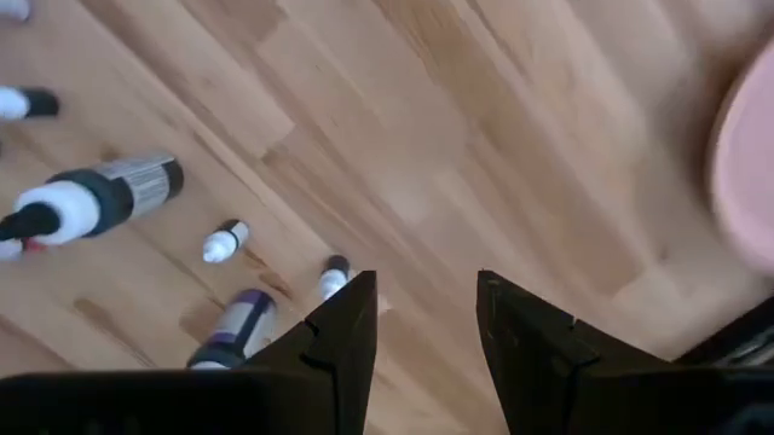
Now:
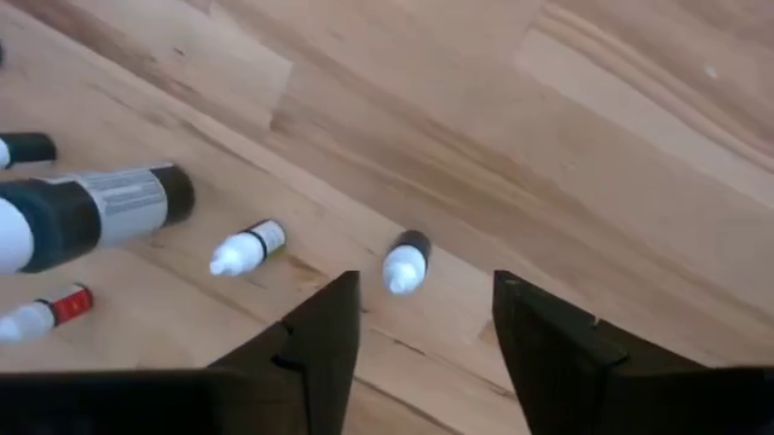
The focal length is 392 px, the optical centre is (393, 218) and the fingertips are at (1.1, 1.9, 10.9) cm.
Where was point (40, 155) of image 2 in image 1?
[47, 111]
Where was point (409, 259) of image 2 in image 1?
[337, 278]
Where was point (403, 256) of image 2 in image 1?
[334, 276]
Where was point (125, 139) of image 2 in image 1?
[133, 124]
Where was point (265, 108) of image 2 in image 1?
[262, 145]
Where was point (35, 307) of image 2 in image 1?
[12, 240]
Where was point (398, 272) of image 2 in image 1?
[329, 287]
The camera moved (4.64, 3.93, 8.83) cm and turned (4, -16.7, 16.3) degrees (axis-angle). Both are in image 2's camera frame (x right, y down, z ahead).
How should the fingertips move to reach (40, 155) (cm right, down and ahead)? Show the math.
In image 1: (47, 111)
Lens distortion: small
With the camera's turn undone = (47, 111) rotated by (-4, 16.7, -16.3) degrees = (204, 224)
Parallax in x = 204 − 40 = 164 px
Pixels from centre = 204 − 393 = -189 px
Depth = (focal length × move right − pixels from centre × move ahead) ÷ parallax = (392 × 4.64 − (-189) × 8.83) ÷ 164 = (1818.88 − (-1668.87)) ÷ 164 = 3487.75 ÷ 164 = 21.3 cm
Right of the camera ≈ -19.4 cm
Down from the camera ≈ -3.5 cm
Offset = (right, down, depth) − fingertips = (-19.4, -3.5, 21.3) − (1.1, 1.9, 10.9) = (-20.5, -5.4, 10.4) cm
Between the fingers? no
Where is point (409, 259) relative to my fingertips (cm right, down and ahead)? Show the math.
In image 1: (337, 278)
Lens distortion: small
With the camera's turn undone = (337, 278) rotated by (-4, 16.7, -16.3) degrees = (474, 304)
Parallax in x = 474 − 409 = 65 px
Pixels from centre = 474 − 393 = 81 px
Depth = (focal length × move right − pixels from centre × move ahead) ÷ parallax = (392 × 4.64 − 81 × 8.83) ÷ 65 = (1818.88 − 715.23) ÷ 65 = 1103.65 ÷ 65 = 17.0 cm
Right of the camera = (x − centre x) × depth ÷ focal length = (409 − 393) × 17.0 ÷ 392 = 0.7 cm
Down from the camera = (y − centre y) × depth ÷ focal length = (259 − 218) × 17.0 ÷ 392 = 1.8 cm
Offset = (right, down, depth) − fingertips = (0.7, 1.8, 17.0) − (1.1, 1.9, 10.9) = (-0.4, -0.1, 6.1) cm
Between the fingers? no
